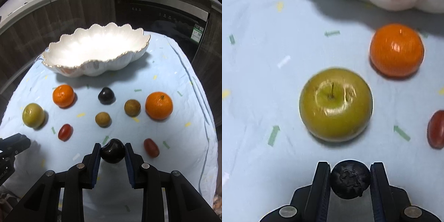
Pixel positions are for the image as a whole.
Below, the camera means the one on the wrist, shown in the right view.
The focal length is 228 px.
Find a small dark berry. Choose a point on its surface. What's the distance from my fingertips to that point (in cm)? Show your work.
Where the fingertips would meet: pixel (348, 172), depth ≈ 13.1 cm
Small dark berry: pixel (350, 179), depth ≈ 11.5 cm
Forward = object depth - fingertip depth = 11.5 - 13.1 = -1.6 cm
Right of the fingertips ≈ 0.1 cm
Down from the fingertips ≈ 0.0 cm
Distance = sqrt(forward^2 + right^2 + down^2) = sqrt((-1.6)^2 + 0.1^2 + 0.0^2) = 1.6 cm
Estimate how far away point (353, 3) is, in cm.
22.7
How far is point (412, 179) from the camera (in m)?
0.153
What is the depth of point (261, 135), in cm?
16.2
